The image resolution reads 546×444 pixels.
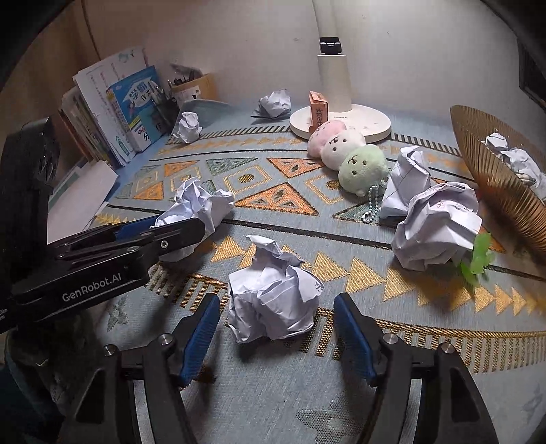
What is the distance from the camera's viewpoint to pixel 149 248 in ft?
0.330

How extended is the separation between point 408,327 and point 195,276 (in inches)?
6.32

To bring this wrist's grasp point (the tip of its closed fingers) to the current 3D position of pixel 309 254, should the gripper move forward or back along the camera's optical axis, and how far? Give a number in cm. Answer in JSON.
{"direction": "forward", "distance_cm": 2.4}

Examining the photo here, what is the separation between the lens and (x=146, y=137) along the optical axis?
42.0 centimetres

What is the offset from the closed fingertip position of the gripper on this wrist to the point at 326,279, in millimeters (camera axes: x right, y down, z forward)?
(33, -11, 9)

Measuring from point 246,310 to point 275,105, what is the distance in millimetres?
328

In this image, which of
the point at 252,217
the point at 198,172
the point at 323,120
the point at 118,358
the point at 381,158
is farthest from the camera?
the point at 198,172

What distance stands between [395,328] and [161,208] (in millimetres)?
268

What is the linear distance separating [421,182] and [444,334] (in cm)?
10.4

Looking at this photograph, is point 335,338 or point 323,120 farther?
point 323,120

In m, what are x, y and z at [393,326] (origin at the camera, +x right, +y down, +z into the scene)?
(0.074, 0.053, 0.108)

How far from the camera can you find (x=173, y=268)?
170mm

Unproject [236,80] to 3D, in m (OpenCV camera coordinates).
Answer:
(-0.084, -0.347, 0.348)

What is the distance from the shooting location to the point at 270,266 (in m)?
0.112

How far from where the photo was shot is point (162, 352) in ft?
0.209

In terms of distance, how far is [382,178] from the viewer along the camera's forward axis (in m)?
0.155

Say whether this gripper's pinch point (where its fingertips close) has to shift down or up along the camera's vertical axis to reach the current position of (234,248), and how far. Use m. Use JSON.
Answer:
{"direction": "up", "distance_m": 0.031}

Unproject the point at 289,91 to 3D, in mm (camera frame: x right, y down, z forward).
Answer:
(27, -300, 341)

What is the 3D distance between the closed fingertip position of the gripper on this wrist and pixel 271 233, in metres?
0.062

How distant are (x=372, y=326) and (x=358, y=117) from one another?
299mm

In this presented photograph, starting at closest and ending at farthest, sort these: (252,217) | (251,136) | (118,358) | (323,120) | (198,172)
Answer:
(118,358)
(252,217)
(323,120)
(198,172)
(251,136)

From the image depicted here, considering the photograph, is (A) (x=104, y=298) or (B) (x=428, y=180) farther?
(B) (x=428, y=180)

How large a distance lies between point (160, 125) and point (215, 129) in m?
0.228

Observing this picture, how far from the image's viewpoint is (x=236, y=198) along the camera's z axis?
0.211 meters

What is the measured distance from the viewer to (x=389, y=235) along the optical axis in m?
0.149

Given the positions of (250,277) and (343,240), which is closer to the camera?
(250,277)

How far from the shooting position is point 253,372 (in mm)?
109
